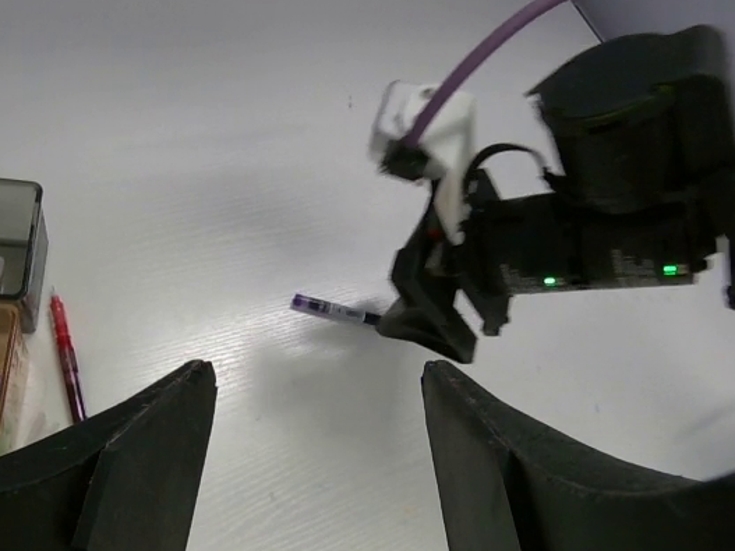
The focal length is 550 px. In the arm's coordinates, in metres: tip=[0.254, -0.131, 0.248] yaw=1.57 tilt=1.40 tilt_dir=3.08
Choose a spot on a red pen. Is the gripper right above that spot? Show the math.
Red pen: at (57, 310)
Going straight down, the gripper lands at: (214, 507)
Gap right in the picture ≈ -0.117 m
Gap up in the picture ≈ 0.117 m
Picture right, in the arm's axes = (cos(yaw), sin(yaw)) = (cos(1.57), sin(1.57)) = (0.001, 1.000)
Picture up, in the arm's axes = (-sin(yaw), cos(yaw)) = (-1.000, 0.001)
Move = gap right × picture right + gap up × picture up = -0.117 × (0.001, 1.000) + 0.117 × (-1.000, 0.001) = (-0.117, -0.117) m
Goal = tip + move = (0.254, -0.131) + (-0.117, -0.117) = (0.137, -0.248) m
Distance to move = √((-0.117)² + (-0.117)²) = 0.165 m
Lined up (within 0.02 m)? 0.165 ≥ 0.02, so no
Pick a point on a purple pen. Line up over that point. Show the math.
Purple pen: at (301, 303)
Going straight down, the gripper lands at: (214, 507)
Gap right in the picture ≈ 0.051 m
Gap up in the picture ≈ 0.152 m
Picture right, in the arm's axes = (cos(yaw), sin(yaw)) = (cos(1.57), sin(1.57)) = (0.001, 1.000)
Picture up, in the arm's axes = (-sin(yaw), cos(yaw)) = (-1.000, 0.001)
Move = gap right × picture right + gap up × picture up = 0.051 × (0.001, 1.000) + 0.152 × (-1.000, 0.001) = (-0.152, 0.051) m
Goal = tip + move = (0.254, -0.131) + (-0.152, 0.051) = (0.102, -0.080) m
Distance to move = √((-0.152)² + 0.051²) = 0.160 m
Already lined up (within 0.02 m)? 0.160 ≥ 0.02, so no
